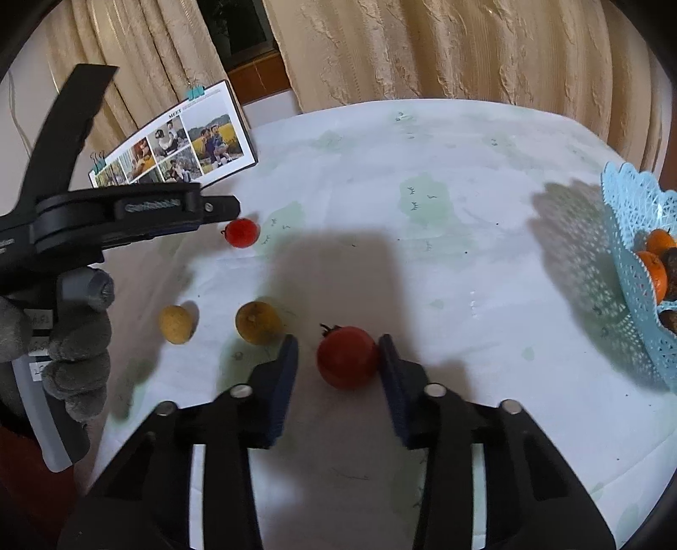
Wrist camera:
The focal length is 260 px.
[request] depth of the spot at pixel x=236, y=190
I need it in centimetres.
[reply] 29.0
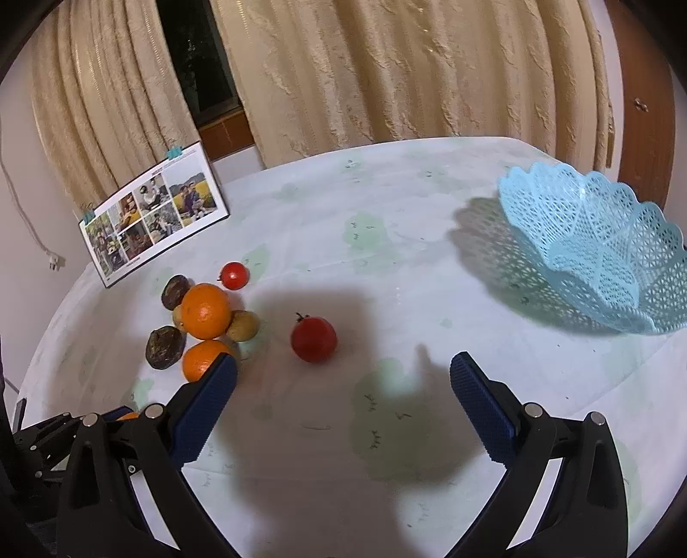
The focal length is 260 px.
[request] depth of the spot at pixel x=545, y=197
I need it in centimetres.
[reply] 19.1
